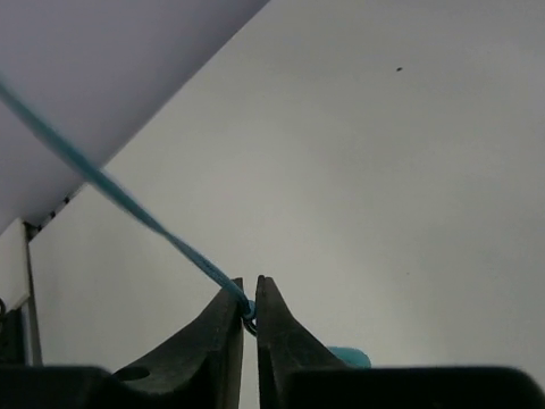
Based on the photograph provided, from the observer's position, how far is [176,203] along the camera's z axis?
0.464 m

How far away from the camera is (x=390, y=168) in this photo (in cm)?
33.6

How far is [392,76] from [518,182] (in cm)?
15.7

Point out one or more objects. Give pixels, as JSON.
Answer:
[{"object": "thin blue cord", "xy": [115, 190]}]

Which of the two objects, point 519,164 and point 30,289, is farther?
point 30,289

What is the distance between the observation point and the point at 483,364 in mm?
229

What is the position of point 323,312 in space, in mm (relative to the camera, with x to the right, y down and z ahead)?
(34, 73, 298)

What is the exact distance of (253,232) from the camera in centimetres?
37.7

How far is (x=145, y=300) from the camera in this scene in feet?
1.329

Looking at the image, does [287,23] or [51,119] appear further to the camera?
[51,119]

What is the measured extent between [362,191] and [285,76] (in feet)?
0.645

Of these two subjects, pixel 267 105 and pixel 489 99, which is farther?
pixel 267 105

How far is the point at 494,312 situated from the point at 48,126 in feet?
1.924

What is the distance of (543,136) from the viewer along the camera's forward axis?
28.3 centimetres

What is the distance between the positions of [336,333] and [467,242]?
0.098 meters

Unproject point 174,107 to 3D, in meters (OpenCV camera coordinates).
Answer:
(-0.127, -0.125, 0.587)

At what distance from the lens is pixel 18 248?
0.598m

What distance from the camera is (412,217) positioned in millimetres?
302
